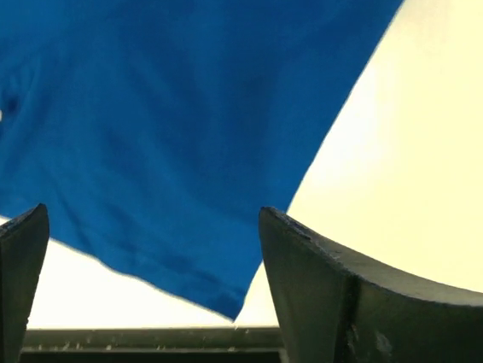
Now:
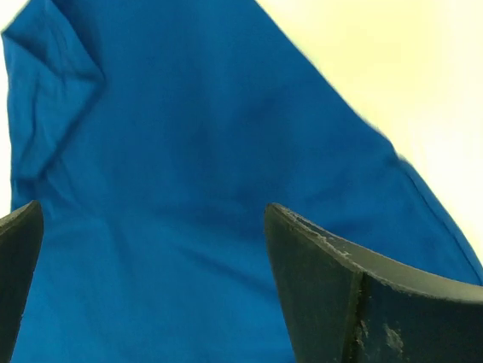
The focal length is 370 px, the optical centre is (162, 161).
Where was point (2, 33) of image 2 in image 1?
out of view
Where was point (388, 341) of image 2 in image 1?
on the gripper
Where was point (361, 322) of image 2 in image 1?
on the gripper
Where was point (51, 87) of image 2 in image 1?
out of view
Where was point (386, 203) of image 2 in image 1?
out of view
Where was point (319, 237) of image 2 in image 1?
on the gripper
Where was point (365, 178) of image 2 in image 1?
out of view
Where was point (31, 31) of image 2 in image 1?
out of view
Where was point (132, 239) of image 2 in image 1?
out of view
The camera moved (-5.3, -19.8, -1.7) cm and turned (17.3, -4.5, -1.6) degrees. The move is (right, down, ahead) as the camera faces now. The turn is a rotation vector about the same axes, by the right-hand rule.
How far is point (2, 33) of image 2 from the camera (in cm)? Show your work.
In image 1: out of view, so can't triangulate
Depth by eye: about 22.4 cm
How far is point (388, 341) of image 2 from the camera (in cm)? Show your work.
In image 1: it moves with the camera, so can't triangulate
Depth by eye: about 7.0 cm
